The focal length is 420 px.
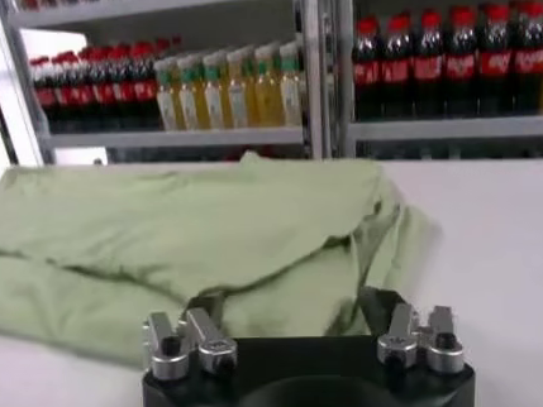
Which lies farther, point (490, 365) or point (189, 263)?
point (189, 263)

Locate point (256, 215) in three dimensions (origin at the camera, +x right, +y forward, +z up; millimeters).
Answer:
(-14, 402, -12)

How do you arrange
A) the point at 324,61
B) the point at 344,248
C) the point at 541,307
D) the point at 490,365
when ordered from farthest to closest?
the point at 324,61 > the point at 344,248 > the point at 541,307 > the point at 490,365

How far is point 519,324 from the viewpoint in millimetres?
238

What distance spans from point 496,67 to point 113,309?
0.932m

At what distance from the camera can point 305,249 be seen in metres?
0.328

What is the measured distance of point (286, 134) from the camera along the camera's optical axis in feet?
3.539

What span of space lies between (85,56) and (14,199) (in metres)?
0.896

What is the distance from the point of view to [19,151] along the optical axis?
7.405 feet

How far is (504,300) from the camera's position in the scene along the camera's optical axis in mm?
260

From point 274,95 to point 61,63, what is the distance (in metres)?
0.680

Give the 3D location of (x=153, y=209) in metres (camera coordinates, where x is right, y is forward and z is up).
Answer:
(-0.126, 0.455, -0.006)

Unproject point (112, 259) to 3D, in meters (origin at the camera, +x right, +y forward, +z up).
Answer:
(-0.133, 0.354, -0.047)

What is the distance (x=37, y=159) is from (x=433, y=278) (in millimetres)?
2371

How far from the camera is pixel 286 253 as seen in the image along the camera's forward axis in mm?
327

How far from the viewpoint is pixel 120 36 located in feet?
4.884

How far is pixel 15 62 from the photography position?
203.0 centimetres

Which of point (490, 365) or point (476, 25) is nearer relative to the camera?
point (490, 365)

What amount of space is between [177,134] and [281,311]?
3.214 feet

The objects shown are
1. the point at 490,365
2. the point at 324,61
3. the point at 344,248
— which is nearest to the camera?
the point at 490,365

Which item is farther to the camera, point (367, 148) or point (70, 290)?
point (367, 148)

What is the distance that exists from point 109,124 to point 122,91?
0.397ft

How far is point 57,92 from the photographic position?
1.277 meters
